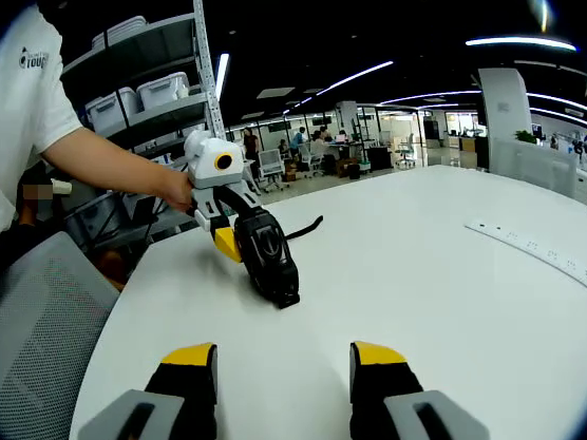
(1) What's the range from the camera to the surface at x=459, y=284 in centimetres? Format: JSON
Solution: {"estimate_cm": 17.9}
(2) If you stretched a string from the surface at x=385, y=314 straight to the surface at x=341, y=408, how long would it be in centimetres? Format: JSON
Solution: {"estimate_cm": 9.5}
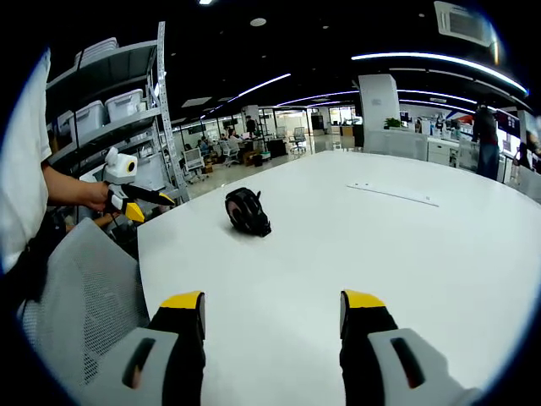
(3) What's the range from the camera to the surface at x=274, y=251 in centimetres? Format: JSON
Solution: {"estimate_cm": 29.6}
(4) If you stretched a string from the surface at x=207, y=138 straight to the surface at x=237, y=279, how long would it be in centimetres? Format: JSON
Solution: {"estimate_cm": 564.9}
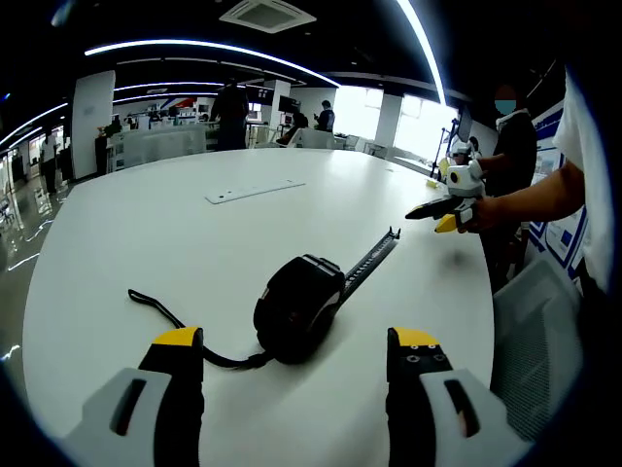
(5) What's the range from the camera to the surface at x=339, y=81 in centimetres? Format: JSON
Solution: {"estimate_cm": 512.0}
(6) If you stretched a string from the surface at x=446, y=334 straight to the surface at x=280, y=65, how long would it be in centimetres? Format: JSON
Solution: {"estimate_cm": 652.6}
